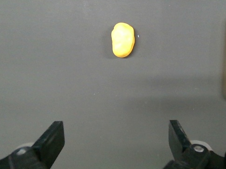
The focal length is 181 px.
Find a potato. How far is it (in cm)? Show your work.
Location: (123, 39)
Edge pixels: (121, 22), (124, 57)
Size in the image = √((124 − 121)² + (57 − 22)²) = 35 px
Physical size ≈ 9.3 cm
Distance = focal length × physical size ÷ size in the image = 181 × 9.3 ÷ 35 = 48.1 cm
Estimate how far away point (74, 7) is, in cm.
50.8
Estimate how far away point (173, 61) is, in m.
0.525
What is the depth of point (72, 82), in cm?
54.5
